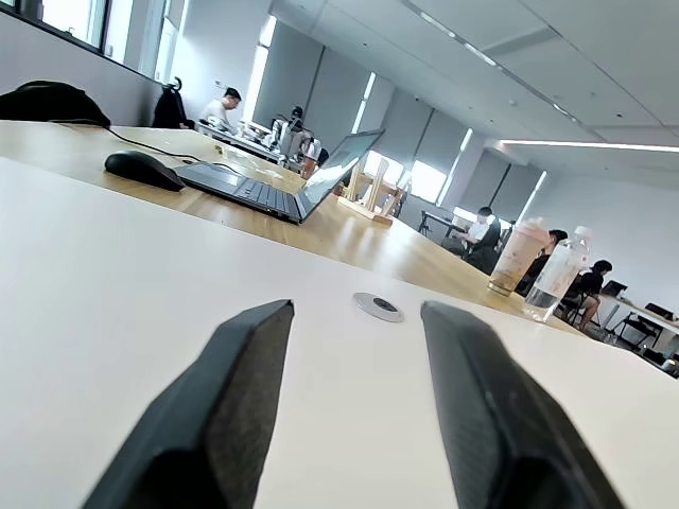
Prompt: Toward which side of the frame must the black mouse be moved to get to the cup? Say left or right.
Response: right

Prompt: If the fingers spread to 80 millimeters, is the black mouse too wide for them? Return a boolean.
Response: false

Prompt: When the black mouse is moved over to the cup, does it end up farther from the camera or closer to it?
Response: farther

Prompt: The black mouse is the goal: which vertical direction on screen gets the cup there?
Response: up

